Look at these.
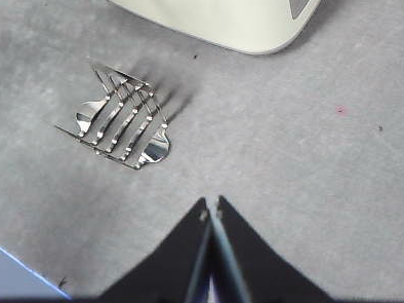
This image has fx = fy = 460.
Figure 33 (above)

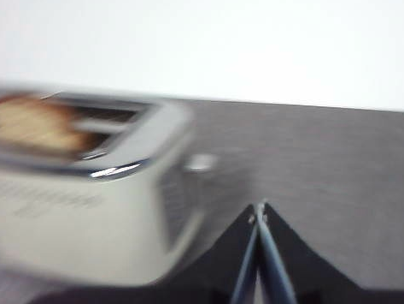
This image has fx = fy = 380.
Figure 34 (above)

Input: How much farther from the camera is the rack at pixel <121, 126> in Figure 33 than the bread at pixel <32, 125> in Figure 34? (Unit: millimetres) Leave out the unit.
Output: 62
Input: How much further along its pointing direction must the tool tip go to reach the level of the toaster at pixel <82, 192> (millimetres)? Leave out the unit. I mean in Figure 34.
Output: 222
